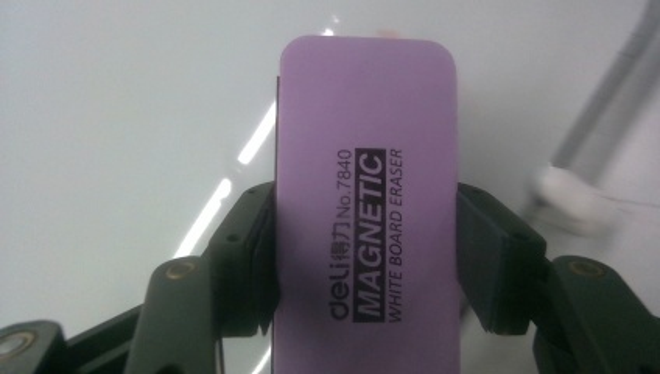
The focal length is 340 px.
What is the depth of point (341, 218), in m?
0.084
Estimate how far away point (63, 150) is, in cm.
17.0
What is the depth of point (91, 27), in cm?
17.6
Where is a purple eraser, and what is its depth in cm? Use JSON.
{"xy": [368, 312], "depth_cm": 8.2}
